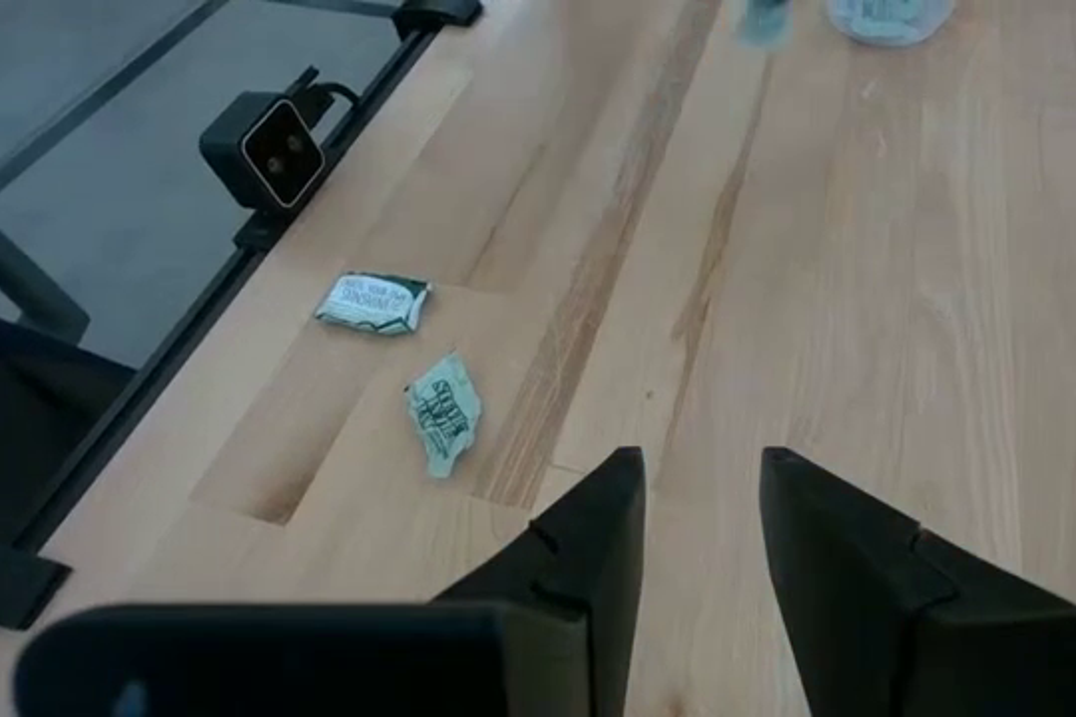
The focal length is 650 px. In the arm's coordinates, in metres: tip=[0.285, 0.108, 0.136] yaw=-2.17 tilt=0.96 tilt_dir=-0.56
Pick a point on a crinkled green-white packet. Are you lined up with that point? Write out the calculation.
Crinkled green-white packet: at (445, 407)
Spot straight below the gripper: (686, 647)
Gap right in the image ≈ -0.100 m
Gap up in the image ≈ 0.094 m
Image right, in the arm's axes = (cos(yaw), sin(yaw)) = (cos(-2.17), sin(-2.17)) = (-0.564, -0.826)
Image up, in the arm's axes = (-sin(yaw), cos(yaw)) = (0.826, -0.564)
Move = gap right · image right + gap up · image up = -0.100 · (-0.564, -0.826) + 0.094 · (0.826, -0.564) = (0.134, 0.030) m
Target = tip + move = (0.285, 0.108) + (0.134, 0.030) = (0.419, 0.138) m
Distance to move = √(0.134² + 0.030²) = 0.137 m
Lined up (within 0.02 m)? 0.137 ≥ 0.02, so no
